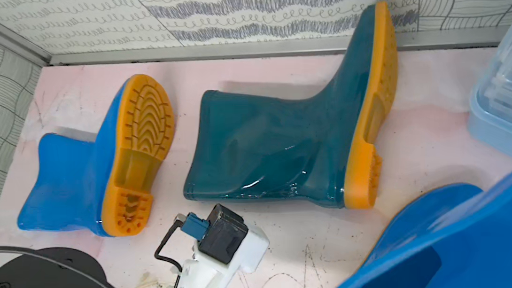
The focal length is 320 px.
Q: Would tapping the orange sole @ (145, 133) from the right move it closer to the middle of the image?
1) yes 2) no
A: 2)
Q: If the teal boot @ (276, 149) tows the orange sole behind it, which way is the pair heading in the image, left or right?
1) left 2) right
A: 2)
